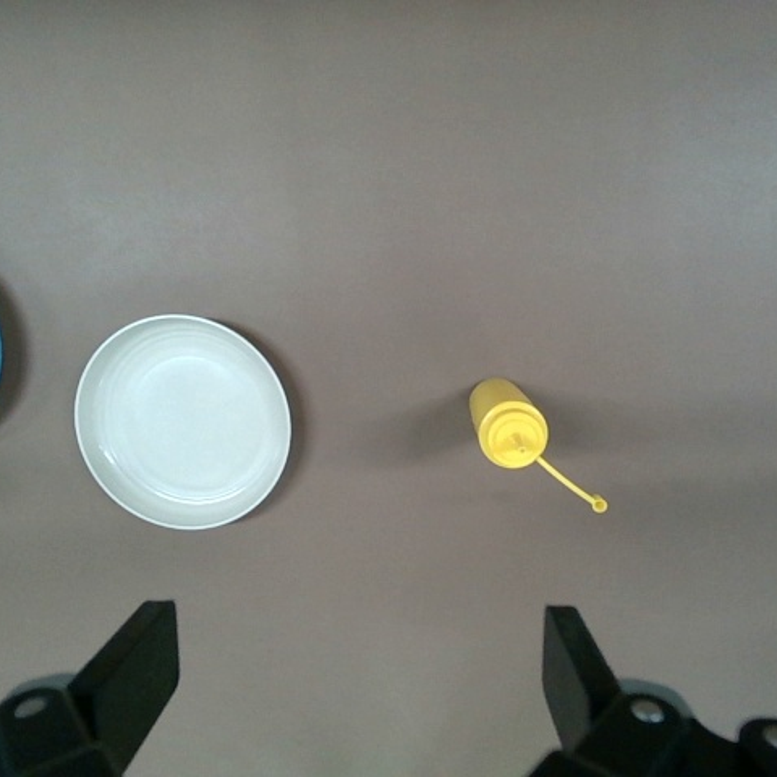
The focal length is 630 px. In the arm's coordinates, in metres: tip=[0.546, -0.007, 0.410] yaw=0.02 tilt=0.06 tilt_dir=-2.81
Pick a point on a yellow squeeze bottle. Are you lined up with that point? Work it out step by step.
Yellow squeeze bottle: at (509, 421)
Where the gripper would land: (417, 395)
Offset right in the image ≈ 0.067 m
Offset up in the image ≈ 0.002 m
Image right, in the arm's axes = (cos(yaw), sin(yaw)) = (cos(0.02), sin(0.02)) = (1.000, 0.020)
Image up, in the arm's axes = (-sin(yaw), cos(yaw)) = (-0.020, 1.000)
Move = offset right * image right + offset up * image up = 0.067 * (1.000, 0.020) + 0.002 * (-0.020, 1.000) = (0.067, 0.003) m
Target = tip + move = (0.546, -0.007) + (0.067, 0.003) = (0.613, -0.004) m
Length of the move = sqrt(0.067^2 + 0.003^2) = 0.067 m
Lined up (within 0.02 m)? 0.067 >= 0.02, so no
